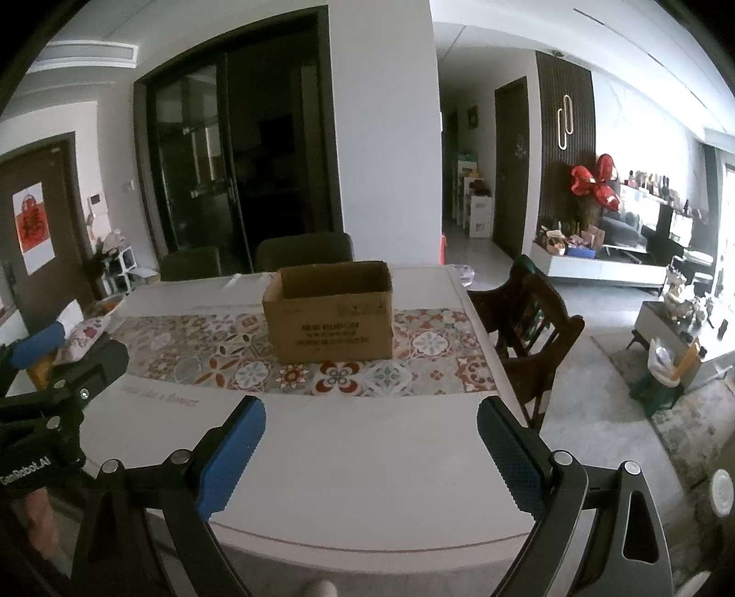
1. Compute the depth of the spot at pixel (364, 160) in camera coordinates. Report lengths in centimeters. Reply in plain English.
From the viewpoint of this photo, the spot at pixel (364, 160) is 141.4 cm away.
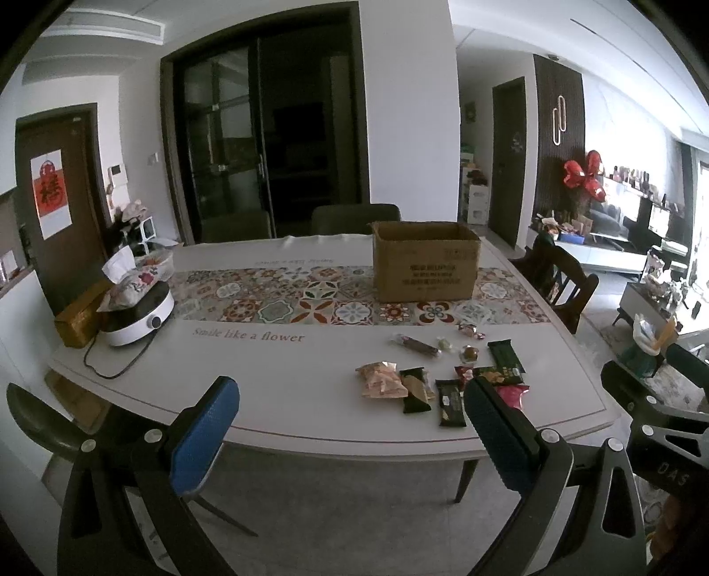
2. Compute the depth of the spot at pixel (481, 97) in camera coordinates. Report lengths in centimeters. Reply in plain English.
From the viewpoint of this photo, the spot at pixel (481, 97) is 284.6 cm away.
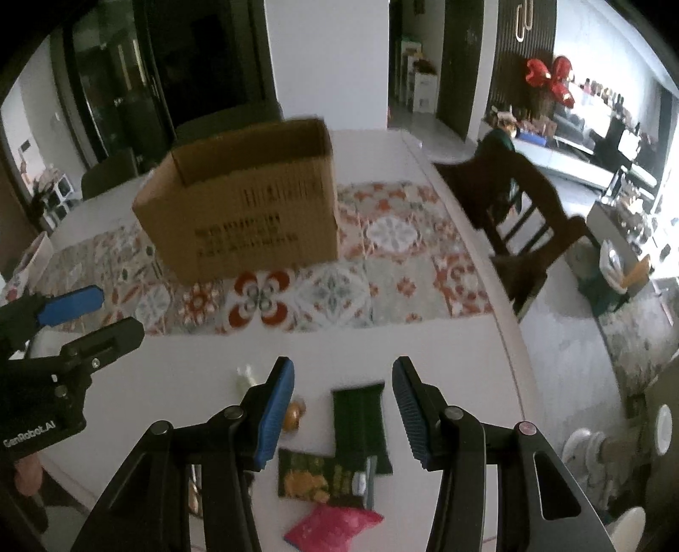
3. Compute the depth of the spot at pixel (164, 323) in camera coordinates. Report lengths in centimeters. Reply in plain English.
From the viewpoint of this photo, the spot at pixel (164, 323) is 29.4 cm away.
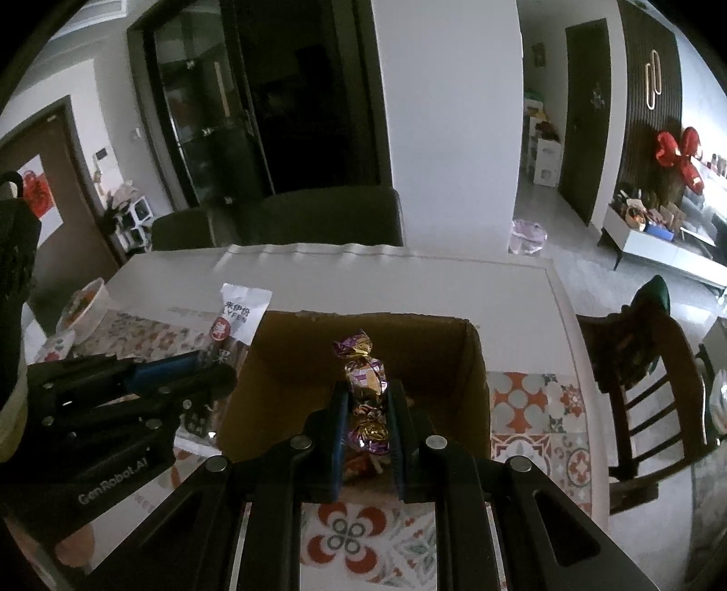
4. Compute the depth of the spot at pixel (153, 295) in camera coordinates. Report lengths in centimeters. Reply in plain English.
From the viewpoint of this photo, the spot at pixel (153, 295) is 59.4 cm away.
